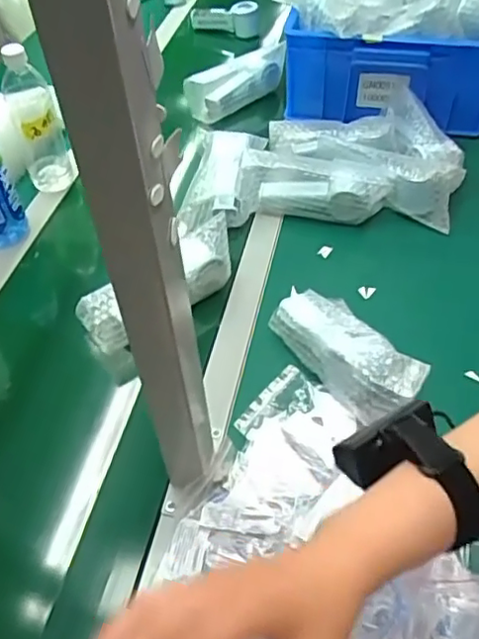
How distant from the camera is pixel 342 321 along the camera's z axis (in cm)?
65.9

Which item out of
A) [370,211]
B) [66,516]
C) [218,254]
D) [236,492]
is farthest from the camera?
[66,516]

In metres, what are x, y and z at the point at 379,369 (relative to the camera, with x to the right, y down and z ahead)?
(0.137, 0.048, 0.589)

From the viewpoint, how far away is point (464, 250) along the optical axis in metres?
0.822

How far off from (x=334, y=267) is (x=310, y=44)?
0.367 metres

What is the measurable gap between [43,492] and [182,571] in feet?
1.986

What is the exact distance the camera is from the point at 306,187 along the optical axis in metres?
0.821

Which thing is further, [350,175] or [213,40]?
[213,40]

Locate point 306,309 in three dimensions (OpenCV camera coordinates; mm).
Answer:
(77, -13, 693)

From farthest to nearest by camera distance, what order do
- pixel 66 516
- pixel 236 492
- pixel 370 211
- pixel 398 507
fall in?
pixel 66 516 > pixel 370 211 > pixel 236 492 > pixel 398 507

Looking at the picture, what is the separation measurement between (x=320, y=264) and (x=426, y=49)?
364 millimetres

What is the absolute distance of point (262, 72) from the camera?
103.8 centimetres

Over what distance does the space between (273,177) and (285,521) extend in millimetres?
466

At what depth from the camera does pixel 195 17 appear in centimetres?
123.0

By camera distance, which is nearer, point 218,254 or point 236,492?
point 236,492

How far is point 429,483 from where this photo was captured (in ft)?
1.138

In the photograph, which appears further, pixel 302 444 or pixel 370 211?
pixel 370 211

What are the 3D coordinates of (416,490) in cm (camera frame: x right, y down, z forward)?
(10.1, 9.7, 34.9)

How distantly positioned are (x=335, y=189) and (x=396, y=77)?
0.814ft

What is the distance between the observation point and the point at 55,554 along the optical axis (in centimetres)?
109.0

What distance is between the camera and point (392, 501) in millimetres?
348

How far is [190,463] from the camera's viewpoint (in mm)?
562

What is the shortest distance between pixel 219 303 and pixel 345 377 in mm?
236
